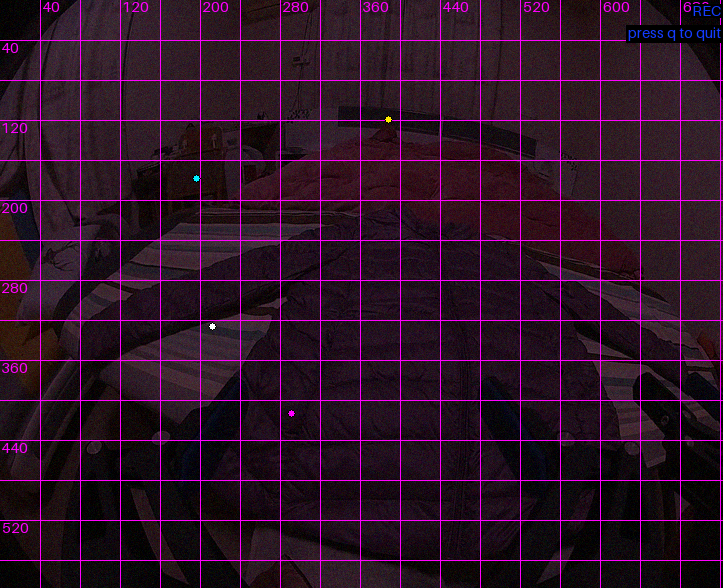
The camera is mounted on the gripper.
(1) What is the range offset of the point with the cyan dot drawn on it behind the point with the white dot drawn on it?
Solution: 97.4 cm
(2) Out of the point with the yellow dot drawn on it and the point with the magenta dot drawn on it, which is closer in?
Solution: the point with the magenta dot drawn on it
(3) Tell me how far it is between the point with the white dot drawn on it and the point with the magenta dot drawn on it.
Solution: 20.1 cm
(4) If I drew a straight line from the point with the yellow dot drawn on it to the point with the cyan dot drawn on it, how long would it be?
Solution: 171.9 cm
